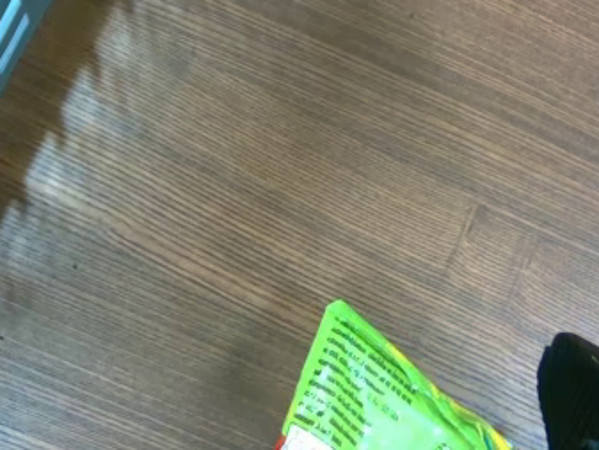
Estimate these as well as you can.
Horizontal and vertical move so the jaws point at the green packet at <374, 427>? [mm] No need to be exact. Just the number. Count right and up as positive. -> (+52, -141)
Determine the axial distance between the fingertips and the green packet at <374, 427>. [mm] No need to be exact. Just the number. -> 104
